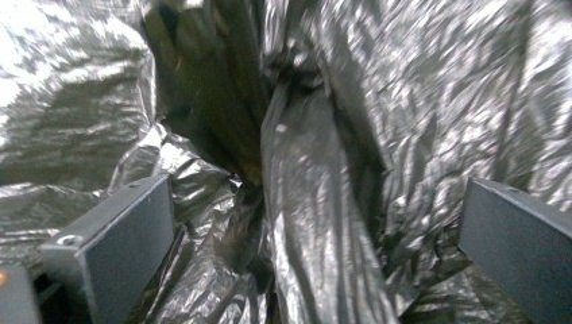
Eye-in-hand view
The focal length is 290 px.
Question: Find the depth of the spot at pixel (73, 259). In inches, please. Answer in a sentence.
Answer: The camera sees the spot at pixel (73, 259) at a depth of 2.0 inches.

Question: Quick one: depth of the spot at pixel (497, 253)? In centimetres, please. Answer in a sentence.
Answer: From the lens, the spot at pixel (497, 253) is about 7.8 centimetres away.

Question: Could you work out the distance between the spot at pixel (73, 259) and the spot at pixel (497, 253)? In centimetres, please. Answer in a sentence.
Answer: The direct distance between the spot at pixel (73, 259) and the spot at pixel (497, 253) works out to 9.8 centimetres.

